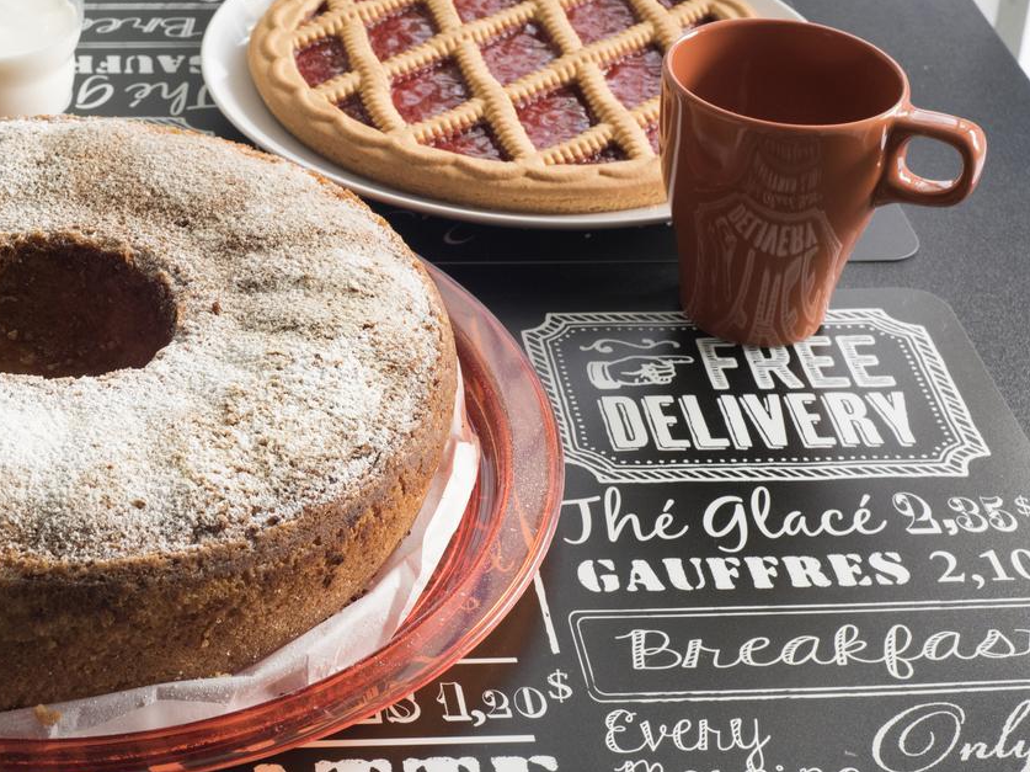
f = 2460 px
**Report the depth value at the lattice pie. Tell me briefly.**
Roughly 105.3 cm from the viewpoint.

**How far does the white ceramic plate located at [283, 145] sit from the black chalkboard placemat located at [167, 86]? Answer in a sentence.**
My estimate is 10.4 cm.

